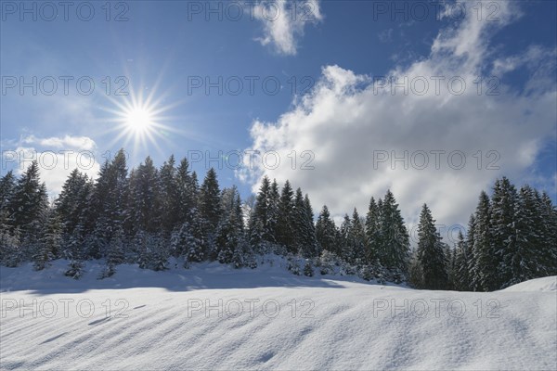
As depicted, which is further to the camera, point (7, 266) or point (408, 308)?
point (7, 266)

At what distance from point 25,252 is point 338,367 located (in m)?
26.6

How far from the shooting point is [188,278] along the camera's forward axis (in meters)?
21.2

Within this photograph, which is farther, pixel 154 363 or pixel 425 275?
pixel 425 275

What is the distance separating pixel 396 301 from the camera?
5.71m

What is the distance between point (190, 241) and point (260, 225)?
37.8 feet

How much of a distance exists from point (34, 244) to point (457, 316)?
89.2ft

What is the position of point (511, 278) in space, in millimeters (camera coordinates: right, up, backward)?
(21283, -8539, -29562)

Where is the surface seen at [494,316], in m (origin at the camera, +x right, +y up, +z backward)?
(3.10, -1.89, -4.64)

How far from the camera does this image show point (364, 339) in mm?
4457

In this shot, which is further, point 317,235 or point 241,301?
point 317,235

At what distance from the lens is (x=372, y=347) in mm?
4234

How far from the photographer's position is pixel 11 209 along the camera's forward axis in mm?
40156

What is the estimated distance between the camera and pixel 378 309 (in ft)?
17.6

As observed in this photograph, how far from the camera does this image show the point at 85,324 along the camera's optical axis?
6797 millimetres

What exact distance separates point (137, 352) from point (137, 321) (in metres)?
1.56

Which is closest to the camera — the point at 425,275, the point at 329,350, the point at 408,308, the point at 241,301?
the point at 329,350

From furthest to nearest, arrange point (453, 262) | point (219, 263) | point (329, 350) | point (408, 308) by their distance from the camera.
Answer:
point (453, 262), point (219, 263), point (408, 308), point (329, 350)

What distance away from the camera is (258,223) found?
38750 millimetres

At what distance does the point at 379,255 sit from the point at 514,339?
45.4 m

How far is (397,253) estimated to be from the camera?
45.7m

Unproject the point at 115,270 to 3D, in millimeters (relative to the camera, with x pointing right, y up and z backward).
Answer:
(-10750, -5605, -21312)

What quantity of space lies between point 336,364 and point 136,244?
30.5 m
